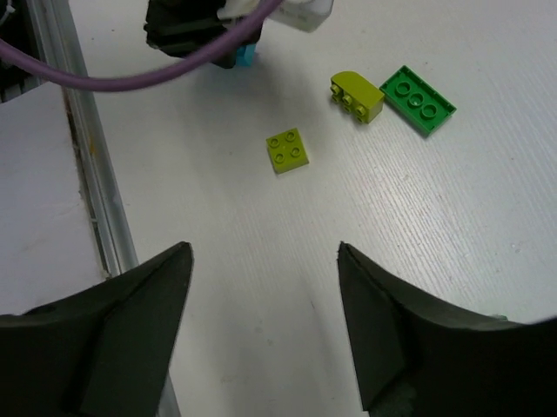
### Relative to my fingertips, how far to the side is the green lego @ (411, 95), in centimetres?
13 cm right

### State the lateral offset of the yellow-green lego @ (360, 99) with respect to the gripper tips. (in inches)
3 in right

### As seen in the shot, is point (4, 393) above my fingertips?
no

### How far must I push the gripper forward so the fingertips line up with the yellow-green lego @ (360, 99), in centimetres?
19 cm

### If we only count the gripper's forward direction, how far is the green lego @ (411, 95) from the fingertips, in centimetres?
20 cm

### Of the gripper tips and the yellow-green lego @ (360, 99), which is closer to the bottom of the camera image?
the gripper tips

